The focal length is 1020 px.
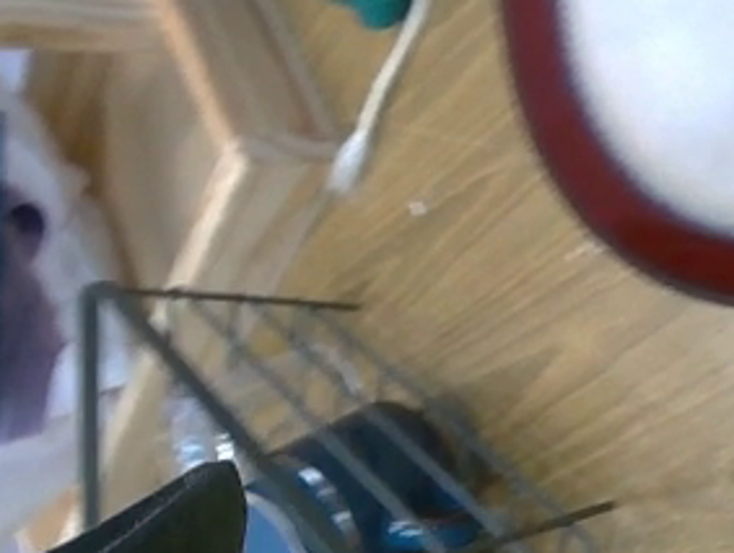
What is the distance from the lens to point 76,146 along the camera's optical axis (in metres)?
0.75

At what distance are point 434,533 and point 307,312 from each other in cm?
19.1

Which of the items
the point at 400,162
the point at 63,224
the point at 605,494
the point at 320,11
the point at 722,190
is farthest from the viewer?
the point at 63,224

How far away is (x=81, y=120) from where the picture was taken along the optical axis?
0.74m

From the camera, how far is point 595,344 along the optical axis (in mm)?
360

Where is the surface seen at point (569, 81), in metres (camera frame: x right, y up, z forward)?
(0.060, 0.058, 0.301)

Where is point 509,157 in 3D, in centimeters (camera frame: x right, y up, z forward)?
(5.5, 4.5, 38.7)

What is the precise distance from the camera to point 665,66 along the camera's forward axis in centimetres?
25.5

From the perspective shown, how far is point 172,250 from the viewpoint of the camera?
2.174 ft

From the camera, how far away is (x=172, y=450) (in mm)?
451

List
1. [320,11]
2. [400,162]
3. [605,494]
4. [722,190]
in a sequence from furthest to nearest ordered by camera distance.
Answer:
[320,11]
[400,162]
[605,494]
[722,190]

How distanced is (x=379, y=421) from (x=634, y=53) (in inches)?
7.32

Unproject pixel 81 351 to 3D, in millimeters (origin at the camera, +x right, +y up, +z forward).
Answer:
(-122, -34, 469)

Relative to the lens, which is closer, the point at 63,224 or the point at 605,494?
the point at 605,494

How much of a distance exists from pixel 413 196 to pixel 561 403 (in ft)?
0.38

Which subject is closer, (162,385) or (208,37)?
(208,37)

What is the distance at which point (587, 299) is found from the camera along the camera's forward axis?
360mm

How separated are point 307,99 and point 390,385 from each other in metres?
0.14

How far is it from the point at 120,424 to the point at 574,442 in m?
0.34

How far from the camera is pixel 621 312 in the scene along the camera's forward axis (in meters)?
0.35

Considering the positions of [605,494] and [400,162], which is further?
[400,162]

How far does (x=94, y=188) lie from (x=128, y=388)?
19.7 centimetres

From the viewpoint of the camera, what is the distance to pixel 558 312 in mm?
374
